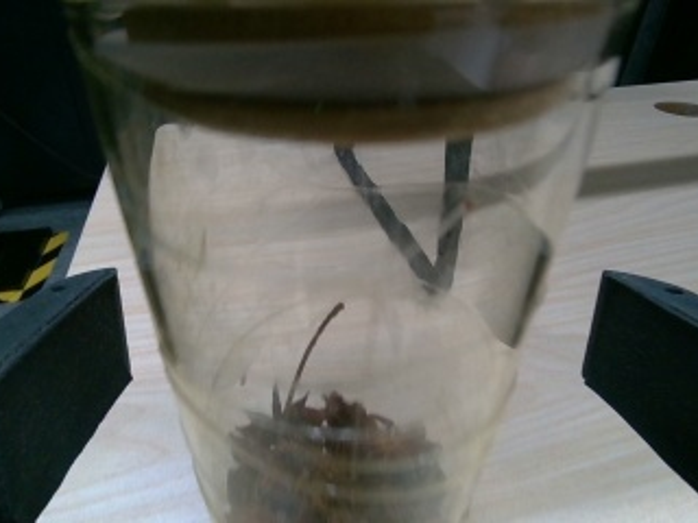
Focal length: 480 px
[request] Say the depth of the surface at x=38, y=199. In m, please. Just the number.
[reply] 1.50
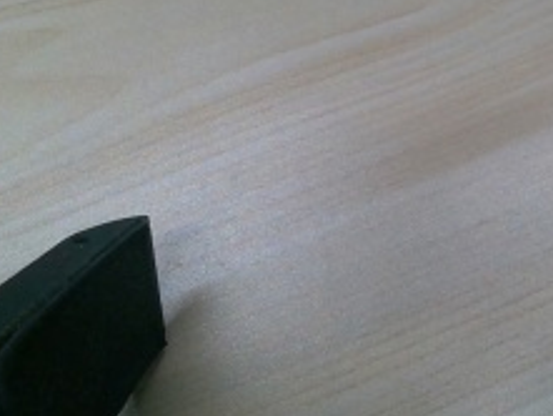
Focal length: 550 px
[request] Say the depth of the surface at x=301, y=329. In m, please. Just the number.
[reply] 0.10
